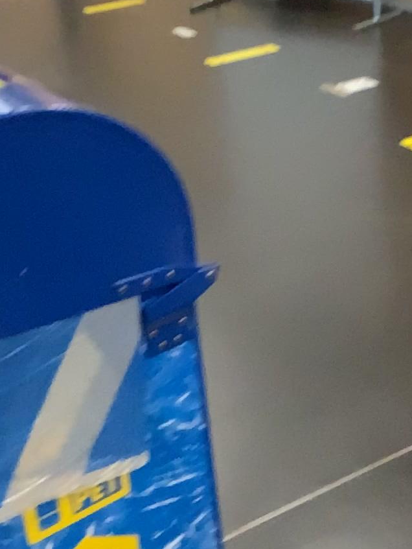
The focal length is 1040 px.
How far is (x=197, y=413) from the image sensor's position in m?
1.27

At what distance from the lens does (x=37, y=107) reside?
1.07 m

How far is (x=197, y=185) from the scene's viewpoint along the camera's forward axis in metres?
3.70

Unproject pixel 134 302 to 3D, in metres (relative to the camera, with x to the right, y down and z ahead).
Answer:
(-0.08, 0.03, 1.15)

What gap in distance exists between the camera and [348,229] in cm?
324

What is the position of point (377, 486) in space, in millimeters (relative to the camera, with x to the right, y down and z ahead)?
(354, 437, 2165)

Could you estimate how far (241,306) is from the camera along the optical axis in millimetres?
2853

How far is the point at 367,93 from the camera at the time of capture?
4.28 m

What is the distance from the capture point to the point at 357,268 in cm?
301

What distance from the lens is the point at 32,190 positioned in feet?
3.33

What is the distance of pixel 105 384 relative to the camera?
1163 millimetres
